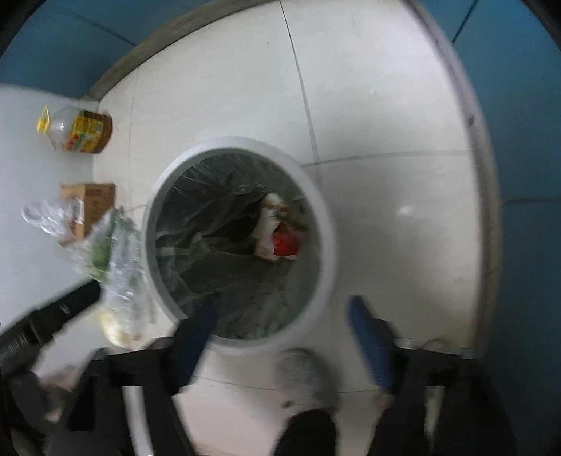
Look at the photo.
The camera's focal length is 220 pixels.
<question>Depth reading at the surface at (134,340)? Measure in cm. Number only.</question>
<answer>59.9</answer>
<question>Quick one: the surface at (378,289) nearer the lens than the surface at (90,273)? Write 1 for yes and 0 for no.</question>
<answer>1</answer>
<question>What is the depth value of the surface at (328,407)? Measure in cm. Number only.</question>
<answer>37.1</answer>
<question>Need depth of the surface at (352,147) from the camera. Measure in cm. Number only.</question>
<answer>39.1</answer>
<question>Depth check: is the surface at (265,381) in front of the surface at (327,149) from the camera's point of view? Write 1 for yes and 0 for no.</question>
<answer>0</answer>
